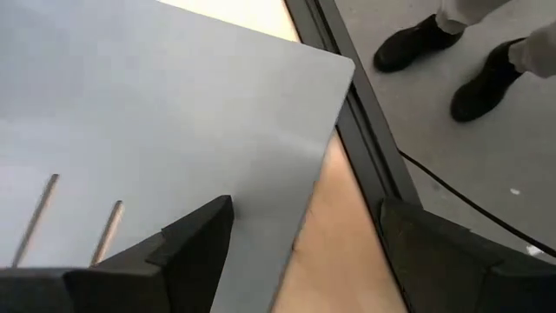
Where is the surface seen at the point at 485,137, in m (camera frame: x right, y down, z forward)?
(0.530, -0.055, 0.721)

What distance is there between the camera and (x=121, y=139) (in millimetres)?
121

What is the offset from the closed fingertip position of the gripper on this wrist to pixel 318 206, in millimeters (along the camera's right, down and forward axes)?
(5, 0, 4)

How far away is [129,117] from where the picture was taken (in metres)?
0.121

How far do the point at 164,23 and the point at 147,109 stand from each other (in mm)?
39

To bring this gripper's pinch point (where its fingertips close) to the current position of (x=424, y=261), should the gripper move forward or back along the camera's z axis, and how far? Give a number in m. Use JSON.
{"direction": "back", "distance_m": 0.031}

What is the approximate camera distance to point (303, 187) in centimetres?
11.3

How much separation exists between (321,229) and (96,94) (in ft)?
0.371

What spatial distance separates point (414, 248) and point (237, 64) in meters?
0.096

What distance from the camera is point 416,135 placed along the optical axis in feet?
2.438

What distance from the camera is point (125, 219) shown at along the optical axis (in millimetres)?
117

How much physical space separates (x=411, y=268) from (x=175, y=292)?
6.7 centimetres

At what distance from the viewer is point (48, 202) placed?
12.0 cm

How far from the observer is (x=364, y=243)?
11.0 cm

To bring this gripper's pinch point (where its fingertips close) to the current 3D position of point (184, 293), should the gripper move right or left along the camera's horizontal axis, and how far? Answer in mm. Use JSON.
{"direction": "left", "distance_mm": 33}

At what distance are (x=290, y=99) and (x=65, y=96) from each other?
0.100m

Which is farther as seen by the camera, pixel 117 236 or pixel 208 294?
pixel 117 236

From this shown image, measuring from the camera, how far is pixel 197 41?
12.2cm

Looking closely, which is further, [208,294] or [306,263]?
[306,263]

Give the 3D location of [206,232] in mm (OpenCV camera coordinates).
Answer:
(-21, 21, 79)

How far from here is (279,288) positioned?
0.363 ft

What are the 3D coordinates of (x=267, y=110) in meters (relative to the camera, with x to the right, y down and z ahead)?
(-0.006, -0.020, 0.117)

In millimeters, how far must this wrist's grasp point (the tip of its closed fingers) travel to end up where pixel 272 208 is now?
14

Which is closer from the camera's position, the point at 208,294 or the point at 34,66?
the point at 208,294

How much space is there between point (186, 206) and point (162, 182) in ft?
0.047
